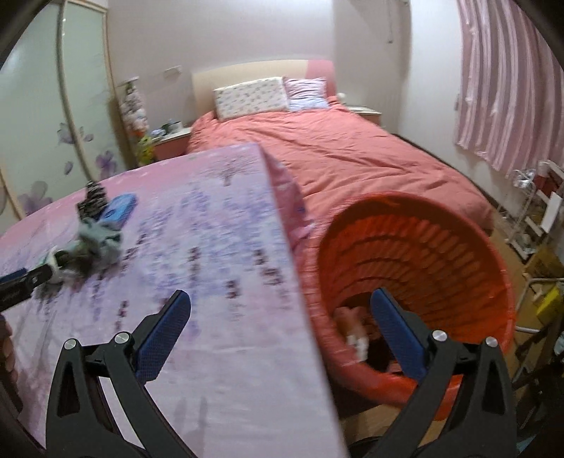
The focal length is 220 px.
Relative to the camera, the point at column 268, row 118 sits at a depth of 65 inches.
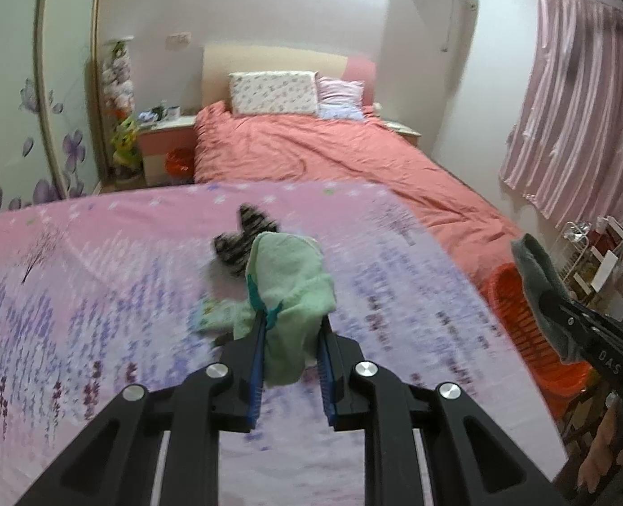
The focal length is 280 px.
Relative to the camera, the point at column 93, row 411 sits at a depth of 6 inches.
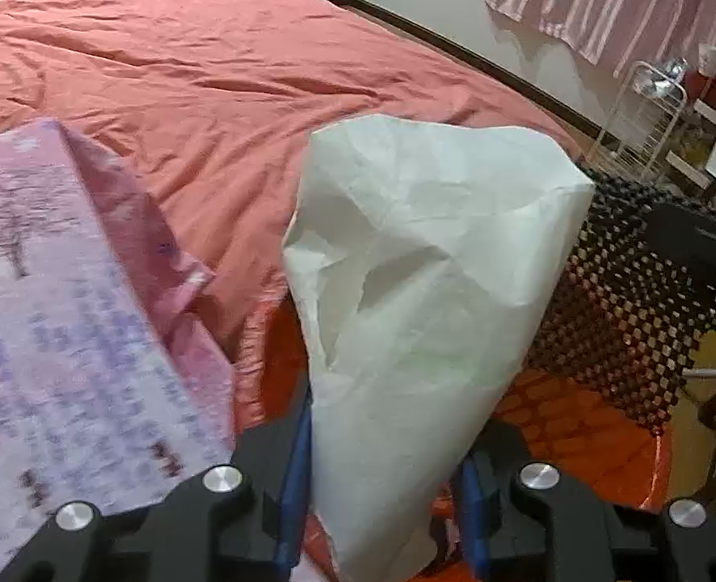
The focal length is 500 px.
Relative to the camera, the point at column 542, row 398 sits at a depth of 15 inches.
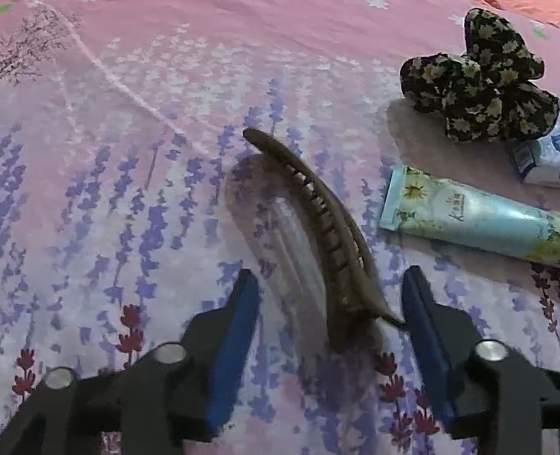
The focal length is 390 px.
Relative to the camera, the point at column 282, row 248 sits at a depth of 6 inches.
